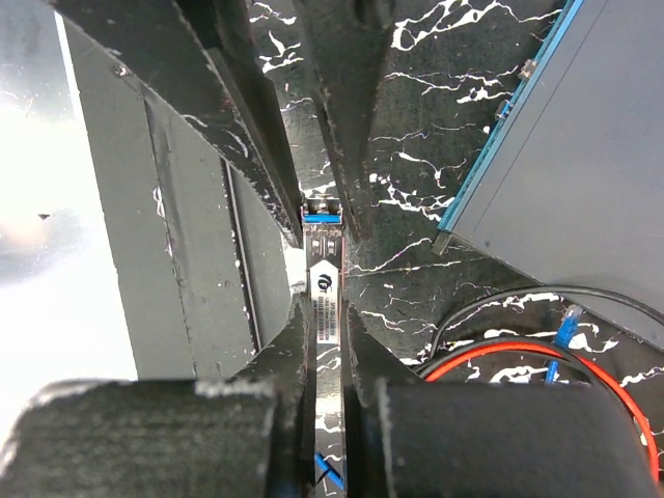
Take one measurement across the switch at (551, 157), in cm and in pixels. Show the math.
True span ≈ 20.5 cm
Edge pixels: (551, 29), (551, 283)
Span in pixels = 283 − 29 = 254 px
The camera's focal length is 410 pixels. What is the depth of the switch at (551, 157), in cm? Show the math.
Depth = focal length × true span ÷ span in pixels = 410 × 20.5 ÷ 254 = 33.1 cm
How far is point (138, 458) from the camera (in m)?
0.03
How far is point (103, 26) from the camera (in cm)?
6.5
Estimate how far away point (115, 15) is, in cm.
6.4
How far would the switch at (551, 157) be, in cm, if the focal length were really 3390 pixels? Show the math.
Depth = focal length × true span ÷ span in pixels = 3390 × 20.5 ÷ 254 = 273.6 cm
